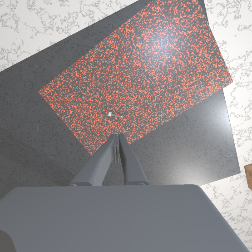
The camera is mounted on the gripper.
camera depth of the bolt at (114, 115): 450 mm
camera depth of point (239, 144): 1493 mm
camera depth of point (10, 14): 1172 mm
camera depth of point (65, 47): 402 mm
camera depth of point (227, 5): 1129 mm
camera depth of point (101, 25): 384 mm
